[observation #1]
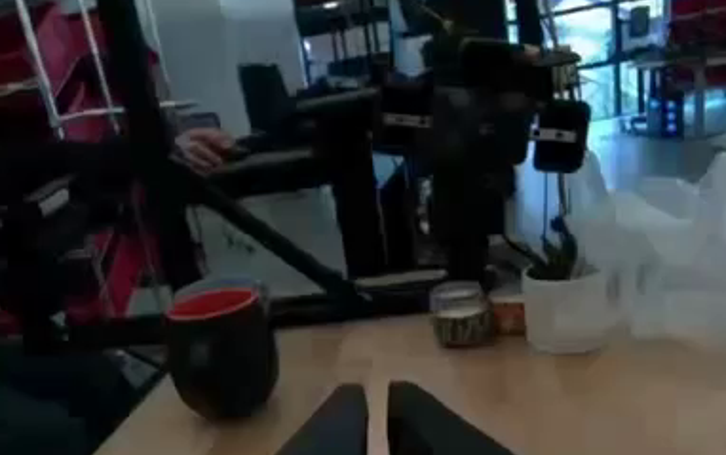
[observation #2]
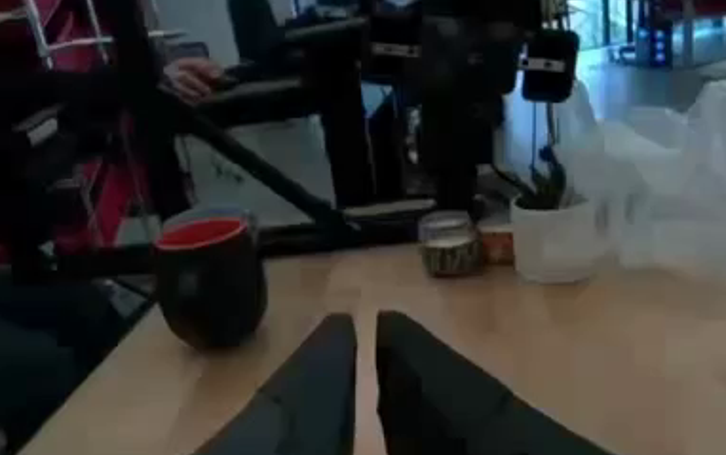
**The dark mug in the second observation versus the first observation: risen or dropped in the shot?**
risen

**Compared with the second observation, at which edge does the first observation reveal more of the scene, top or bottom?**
top

